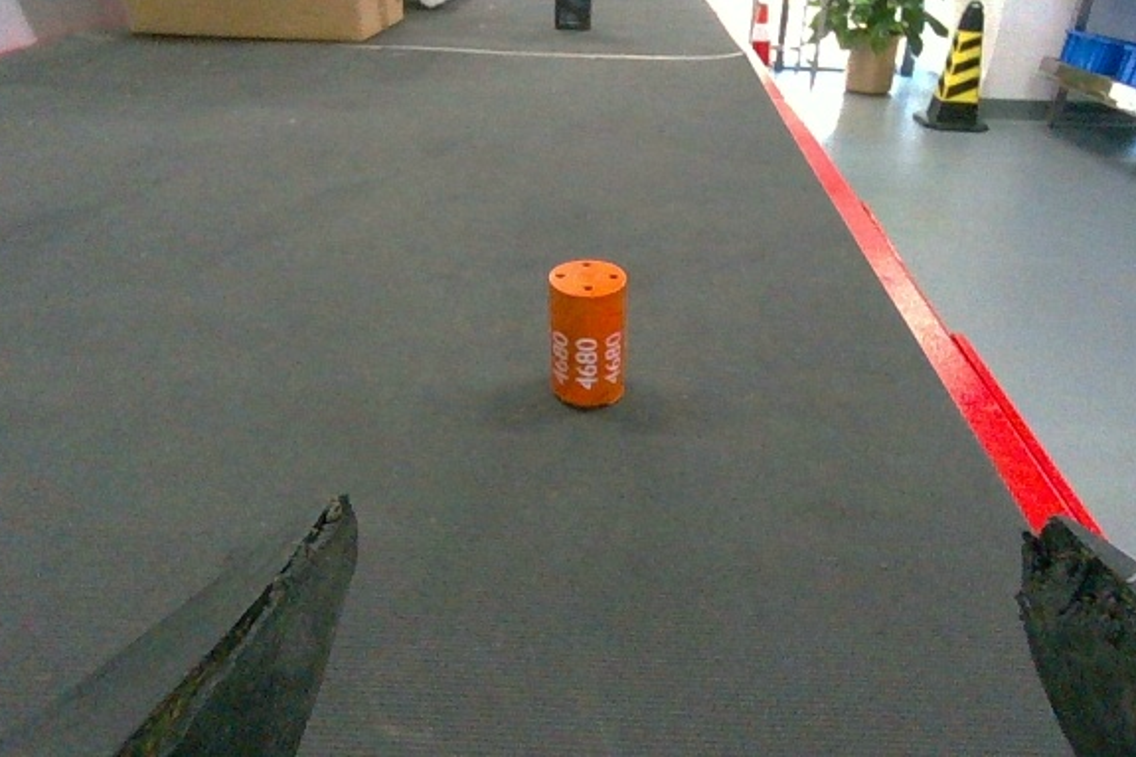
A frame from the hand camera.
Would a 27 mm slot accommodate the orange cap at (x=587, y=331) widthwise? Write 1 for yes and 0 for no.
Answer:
0
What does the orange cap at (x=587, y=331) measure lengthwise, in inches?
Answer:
3.5 in
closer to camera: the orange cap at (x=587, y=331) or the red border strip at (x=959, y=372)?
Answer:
the orange cap
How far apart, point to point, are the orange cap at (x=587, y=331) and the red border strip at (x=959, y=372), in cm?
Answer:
25.9 cm
